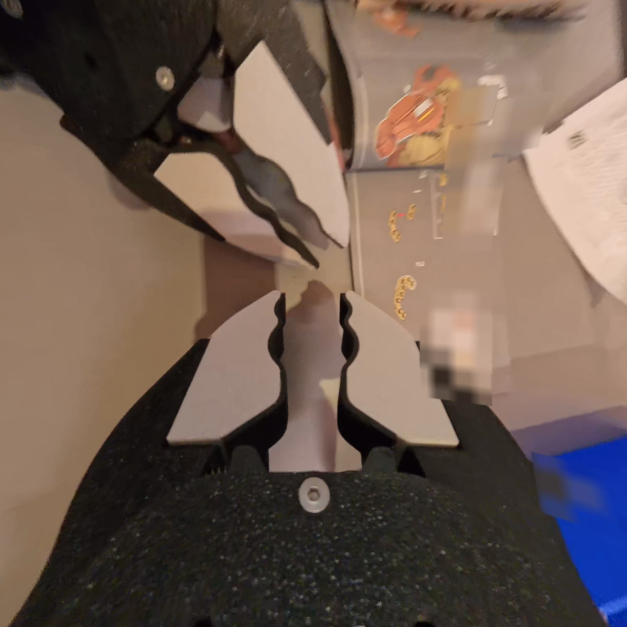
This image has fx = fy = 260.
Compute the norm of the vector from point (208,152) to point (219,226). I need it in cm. 3.3
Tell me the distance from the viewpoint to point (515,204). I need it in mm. 219
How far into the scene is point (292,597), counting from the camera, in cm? 3.8
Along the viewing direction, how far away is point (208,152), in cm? 11.2
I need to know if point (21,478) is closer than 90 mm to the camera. no
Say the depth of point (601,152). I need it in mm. 218
